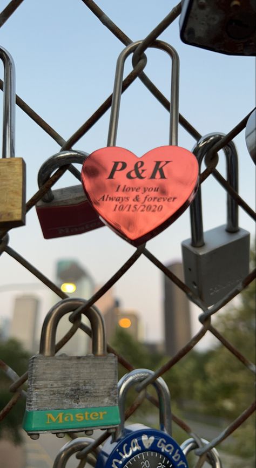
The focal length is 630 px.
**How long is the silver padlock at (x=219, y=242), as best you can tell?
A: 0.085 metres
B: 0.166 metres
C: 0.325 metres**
A

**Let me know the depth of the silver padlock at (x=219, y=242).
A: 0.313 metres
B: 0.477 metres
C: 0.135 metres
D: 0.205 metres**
A

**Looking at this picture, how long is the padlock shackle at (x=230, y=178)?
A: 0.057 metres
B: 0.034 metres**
A

